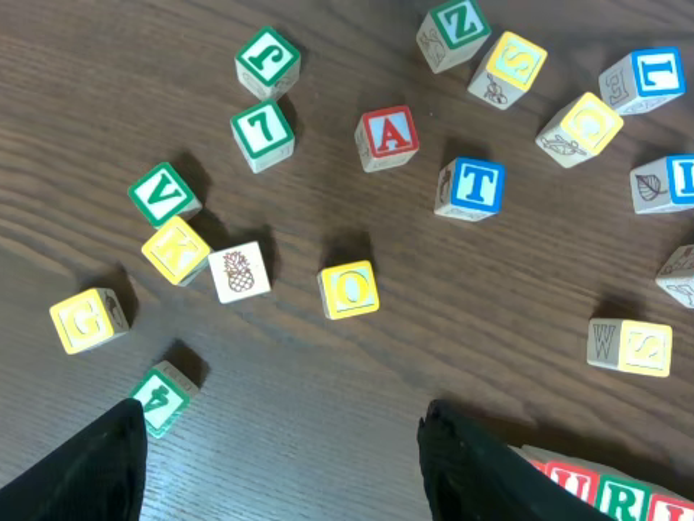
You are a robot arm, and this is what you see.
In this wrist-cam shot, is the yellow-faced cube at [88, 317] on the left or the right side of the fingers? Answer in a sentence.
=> Relative to the end effector, the yellow-faced cube at [88, 317] falls on the left.
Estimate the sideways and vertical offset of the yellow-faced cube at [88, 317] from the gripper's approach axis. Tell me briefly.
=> Shift 4.3 inches left and 3.0 inches down.
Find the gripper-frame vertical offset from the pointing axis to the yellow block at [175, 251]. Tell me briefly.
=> Shift 1.7 inches down.
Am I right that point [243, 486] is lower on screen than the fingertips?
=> Yes.
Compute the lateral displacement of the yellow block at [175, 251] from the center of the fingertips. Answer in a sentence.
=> Relative to the jaws, the side-to-side position of the yellow block at [175, 251] is 2.4 inches left.
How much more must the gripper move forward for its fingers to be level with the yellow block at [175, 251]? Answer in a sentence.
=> Depth-wise, along the approach, the yellow block at [175, 251] lies in front of the fingers by 7.0 inches.
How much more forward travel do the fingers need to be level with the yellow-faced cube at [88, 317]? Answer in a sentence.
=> The forward distance from the fingertips along the gripper's pointing direction to the yellow-faced cube at [88, 317] is 6.2 inches.
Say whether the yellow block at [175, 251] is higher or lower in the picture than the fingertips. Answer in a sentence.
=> The yellow block at [175, 251] is higher in the picture.
